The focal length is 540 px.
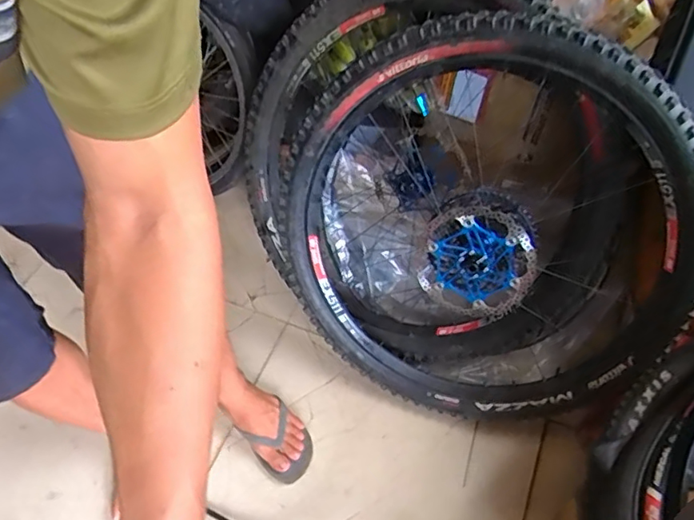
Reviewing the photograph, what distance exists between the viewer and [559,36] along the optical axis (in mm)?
727

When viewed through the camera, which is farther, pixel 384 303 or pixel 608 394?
pixel 384 303

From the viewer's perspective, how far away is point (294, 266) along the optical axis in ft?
3.378

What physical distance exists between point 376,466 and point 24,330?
65.5 cm

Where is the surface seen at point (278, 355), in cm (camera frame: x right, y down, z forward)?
(-14.6, 20.6, 117.1)

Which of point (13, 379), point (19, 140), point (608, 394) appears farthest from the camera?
point (608, 394)

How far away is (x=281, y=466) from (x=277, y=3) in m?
0.924

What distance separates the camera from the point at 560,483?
96.6 centimetres

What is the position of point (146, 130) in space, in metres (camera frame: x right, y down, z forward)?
(-0.100, -0.064, 0.285)

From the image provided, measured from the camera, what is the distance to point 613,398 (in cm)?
86.0

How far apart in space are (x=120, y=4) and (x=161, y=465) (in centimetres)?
23.0

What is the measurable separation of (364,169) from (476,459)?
2.065 ft

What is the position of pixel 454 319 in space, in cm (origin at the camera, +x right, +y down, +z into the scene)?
(22.2, 12.4, 109.9)

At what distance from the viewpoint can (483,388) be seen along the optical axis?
41.16 inches

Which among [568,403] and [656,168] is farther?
[568,403]

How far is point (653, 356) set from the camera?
3.032ft

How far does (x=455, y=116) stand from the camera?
1073mm

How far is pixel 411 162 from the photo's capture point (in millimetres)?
1059

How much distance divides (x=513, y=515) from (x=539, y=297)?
0.418 meters

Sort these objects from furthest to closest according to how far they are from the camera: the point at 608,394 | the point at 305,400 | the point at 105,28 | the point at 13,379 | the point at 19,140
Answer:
the point at 305,400 → the point at 608,394 → the point at 13,379 → the point at 19,140 → the point at 105,28

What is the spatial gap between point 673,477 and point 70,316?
1.251 metres

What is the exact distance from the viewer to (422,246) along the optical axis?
1091mm
